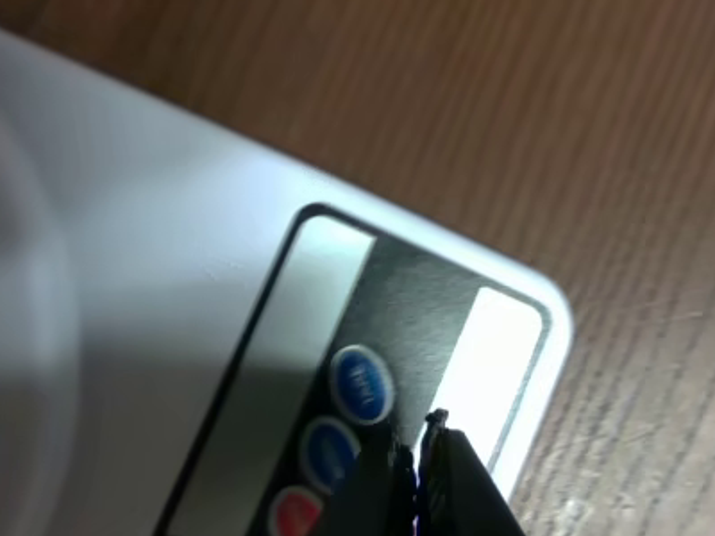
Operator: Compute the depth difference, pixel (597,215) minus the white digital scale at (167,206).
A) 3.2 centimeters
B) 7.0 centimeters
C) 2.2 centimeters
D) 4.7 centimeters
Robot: C) 2.2 centimeters
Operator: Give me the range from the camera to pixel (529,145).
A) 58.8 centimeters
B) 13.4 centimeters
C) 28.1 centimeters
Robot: B) 13.4 centimeters
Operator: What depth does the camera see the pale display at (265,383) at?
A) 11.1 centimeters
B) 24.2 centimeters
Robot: A) 11.1 centimeters
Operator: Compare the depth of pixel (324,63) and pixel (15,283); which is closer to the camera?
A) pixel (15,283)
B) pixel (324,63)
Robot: A) pixel (15,283)
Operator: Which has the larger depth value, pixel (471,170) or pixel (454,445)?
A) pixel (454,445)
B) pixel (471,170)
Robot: B) pixel (471,170)
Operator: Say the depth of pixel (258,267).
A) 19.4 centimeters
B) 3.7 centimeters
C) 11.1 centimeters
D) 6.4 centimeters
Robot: C) 11.1 centimeters
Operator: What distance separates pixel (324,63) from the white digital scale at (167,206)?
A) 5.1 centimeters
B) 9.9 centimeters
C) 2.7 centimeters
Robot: A) 5.1 centimeters
